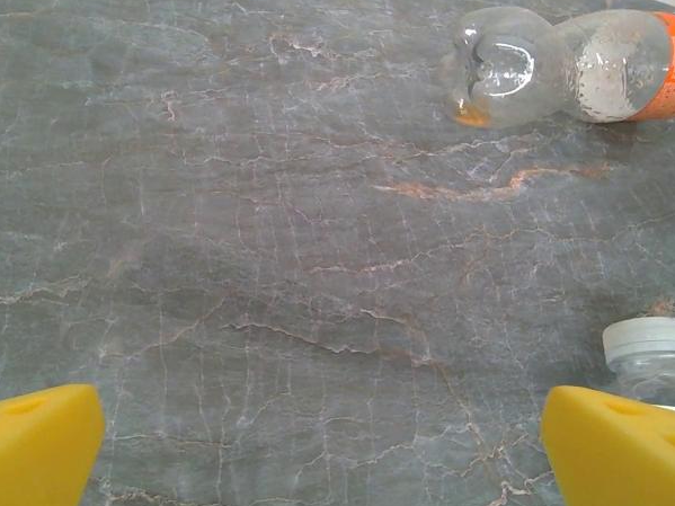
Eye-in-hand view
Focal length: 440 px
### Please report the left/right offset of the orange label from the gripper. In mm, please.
224 millimetres right

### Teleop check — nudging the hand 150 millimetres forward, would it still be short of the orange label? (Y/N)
Y

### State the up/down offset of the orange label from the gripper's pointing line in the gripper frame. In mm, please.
24 millimetres up

